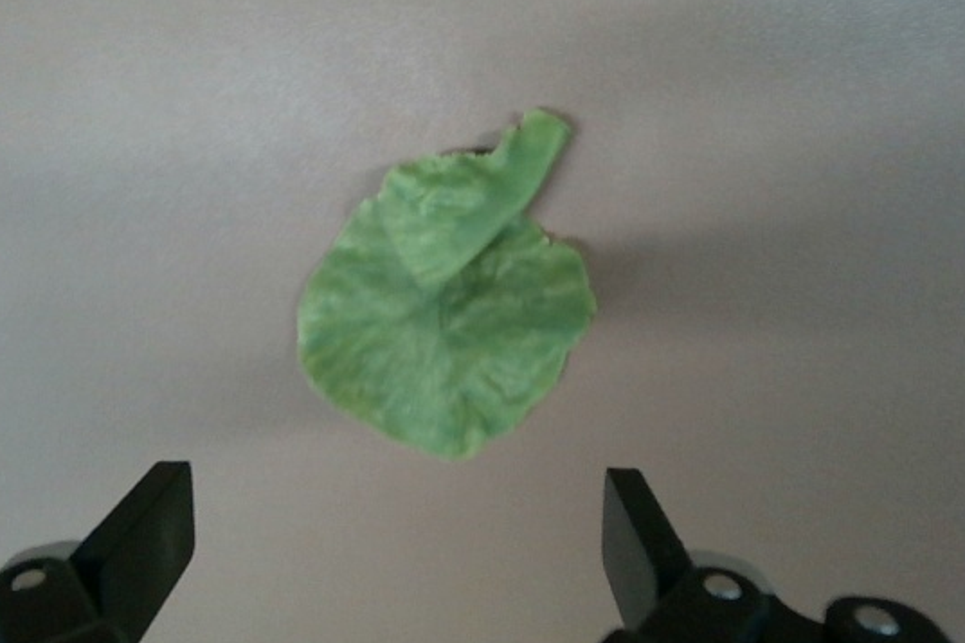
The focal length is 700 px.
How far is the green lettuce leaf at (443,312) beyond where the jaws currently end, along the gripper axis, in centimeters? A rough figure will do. 11 cm
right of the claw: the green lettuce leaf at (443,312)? yep
